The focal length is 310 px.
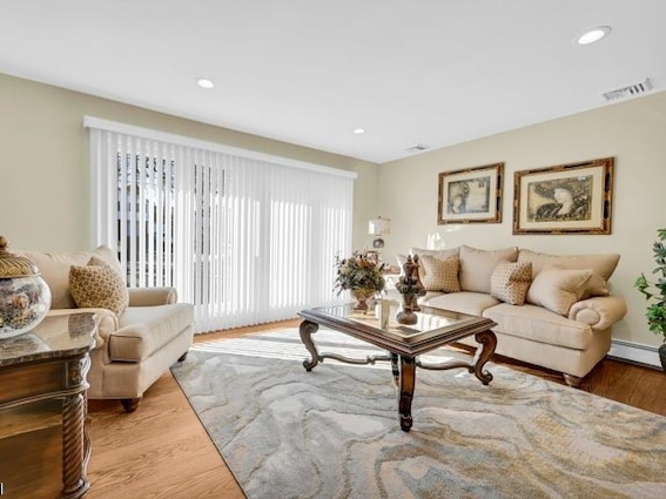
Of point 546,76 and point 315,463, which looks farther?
point 546,76

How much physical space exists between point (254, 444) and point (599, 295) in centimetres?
317

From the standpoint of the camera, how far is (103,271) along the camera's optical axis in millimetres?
2135

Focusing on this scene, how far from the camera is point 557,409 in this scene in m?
2.15

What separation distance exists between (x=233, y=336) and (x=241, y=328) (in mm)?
375

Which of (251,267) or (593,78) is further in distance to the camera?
(251,267)

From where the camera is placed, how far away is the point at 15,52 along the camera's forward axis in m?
2.20

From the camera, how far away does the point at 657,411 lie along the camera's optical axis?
85.8 inches

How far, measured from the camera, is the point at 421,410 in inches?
81.4

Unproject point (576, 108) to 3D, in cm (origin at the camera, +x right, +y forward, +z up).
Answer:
(243, 329, 142)

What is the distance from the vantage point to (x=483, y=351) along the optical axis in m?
2.42

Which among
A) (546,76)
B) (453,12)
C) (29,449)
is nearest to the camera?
(29,449)

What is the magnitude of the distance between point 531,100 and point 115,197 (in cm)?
413

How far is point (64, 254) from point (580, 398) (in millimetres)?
3958

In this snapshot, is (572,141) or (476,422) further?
(572,141)

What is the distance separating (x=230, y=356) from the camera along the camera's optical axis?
2.84 m

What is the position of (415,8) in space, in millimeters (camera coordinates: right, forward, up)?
(467, 1837, 1391)

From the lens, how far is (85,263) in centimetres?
234

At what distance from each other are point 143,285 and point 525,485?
3.41 meters

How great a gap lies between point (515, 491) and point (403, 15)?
2.54 metres

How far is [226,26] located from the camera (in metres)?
1.96

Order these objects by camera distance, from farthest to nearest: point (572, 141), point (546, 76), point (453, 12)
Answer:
point (572, 141) > point (546, 76) > point (453, 12)

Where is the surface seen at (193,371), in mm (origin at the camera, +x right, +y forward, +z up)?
(-1153, 2503, -1001)
